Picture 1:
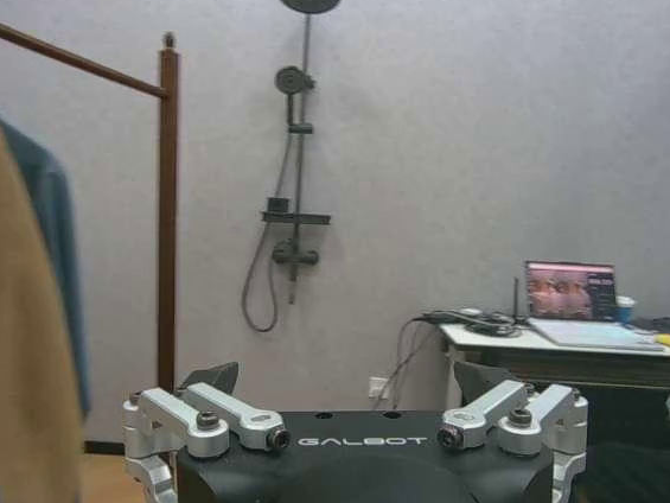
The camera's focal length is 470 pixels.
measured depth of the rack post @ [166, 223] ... 1.2 m
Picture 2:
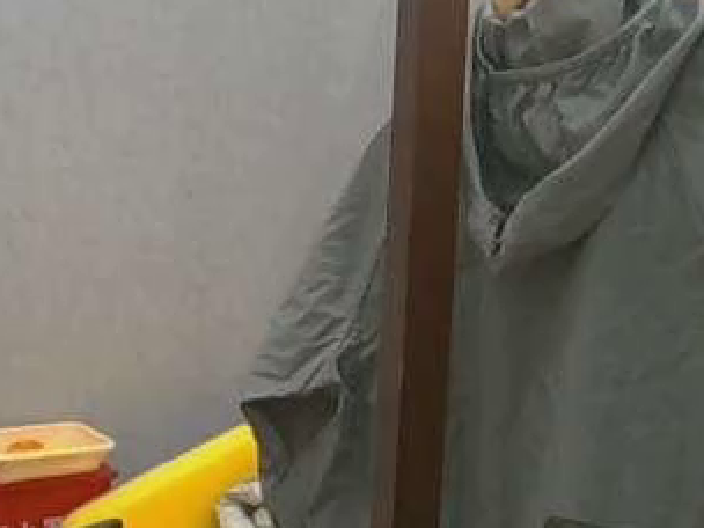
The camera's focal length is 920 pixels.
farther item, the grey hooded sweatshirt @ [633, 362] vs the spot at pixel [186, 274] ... The spot at pixel [186, 274]
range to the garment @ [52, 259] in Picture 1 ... 0.7 m
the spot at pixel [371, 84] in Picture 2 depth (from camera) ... 2.6 m
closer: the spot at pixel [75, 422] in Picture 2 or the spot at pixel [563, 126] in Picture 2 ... The spot at pixel [563, 126] in Picture 2
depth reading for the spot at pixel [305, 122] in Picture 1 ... 1.9 m
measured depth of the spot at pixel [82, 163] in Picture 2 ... 2.1 m
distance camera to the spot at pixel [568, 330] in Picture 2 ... 0.6 m
